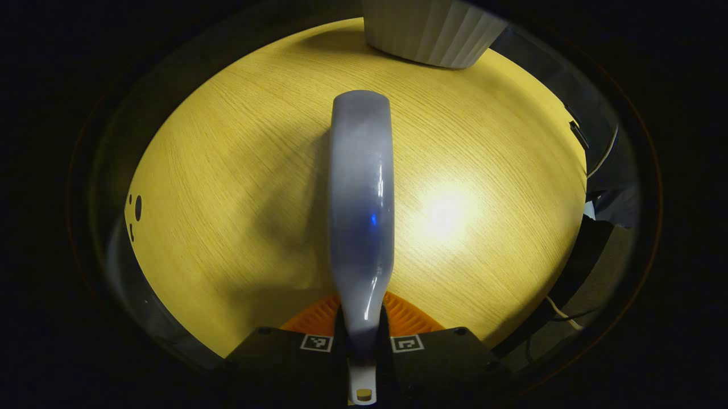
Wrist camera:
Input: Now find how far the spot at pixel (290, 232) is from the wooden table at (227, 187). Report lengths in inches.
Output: The distance is about 3.5 in.
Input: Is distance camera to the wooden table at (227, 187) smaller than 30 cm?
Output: Yep
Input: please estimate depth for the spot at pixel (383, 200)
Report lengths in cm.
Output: I'd say 9.5 cm.
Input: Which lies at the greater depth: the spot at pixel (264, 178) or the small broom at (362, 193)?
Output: I'd go with the spot at pixel (264, 178).
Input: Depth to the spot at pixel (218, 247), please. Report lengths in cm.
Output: 14.6 cm.
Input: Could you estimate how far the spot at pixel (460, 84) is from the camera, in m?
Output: 0.157 m, roughly.
